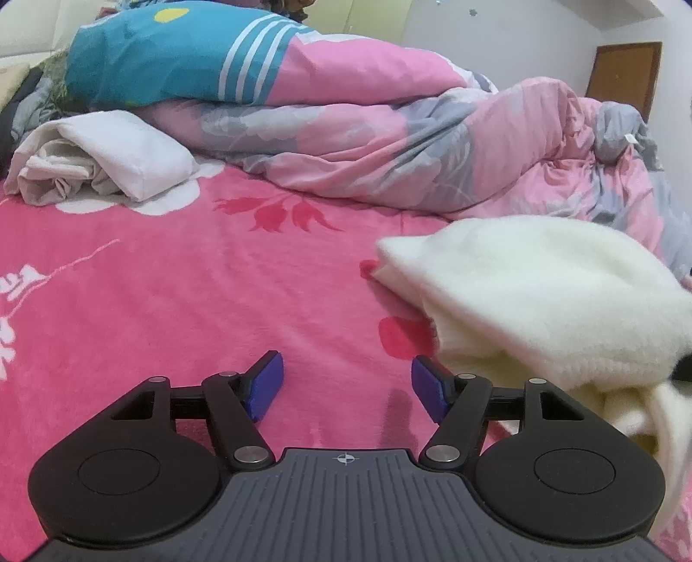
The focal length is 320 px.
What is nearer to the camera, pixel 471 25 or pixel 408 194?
pixel 408 194

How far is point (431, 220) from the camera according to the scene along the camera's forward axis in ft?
1.427

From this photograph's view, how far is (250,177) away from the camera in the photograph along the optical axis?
40.2 cm

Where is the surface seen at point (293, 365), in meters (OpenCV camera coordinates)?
(-0.027, 0.042, 0.162)

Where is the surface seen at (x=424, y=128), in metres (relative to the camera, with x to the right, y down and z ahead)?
(0.103, -0.205, 0.386)

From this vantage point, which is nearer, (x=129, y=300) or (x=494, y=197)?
(x=129, y=300)

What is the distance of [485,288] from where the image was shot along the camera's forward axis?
0.183 meters

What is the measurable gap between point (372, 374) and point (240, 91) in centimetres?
39.5

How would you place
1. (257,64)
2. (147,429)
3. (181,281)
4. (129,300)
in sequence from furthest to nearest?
(257,64) > (181,281) > (129,300) > (147,429)

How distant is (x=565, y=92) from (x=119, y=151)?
72.3 cm

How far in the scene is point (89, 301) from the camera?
14.5cm

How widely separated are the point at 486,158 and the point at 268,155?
0.304 meters

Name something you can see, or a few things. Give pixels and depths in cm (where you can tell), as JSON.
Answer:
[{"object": "folded white cloth", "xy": [104, 151], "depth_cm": 23.9}, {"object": "brown door", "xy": [623, 74]}, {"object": "bedspread", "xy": [173, 281], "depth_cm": 18.9}]

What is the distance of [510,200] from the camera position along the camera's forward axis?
441mm

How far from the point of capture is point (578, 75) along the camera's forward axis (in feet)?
5.607

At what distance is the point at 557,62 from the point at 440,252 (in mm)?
2788

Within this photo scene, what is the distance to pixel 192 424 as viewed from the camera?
0.114 meters

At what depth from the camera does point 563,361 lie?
0.139m
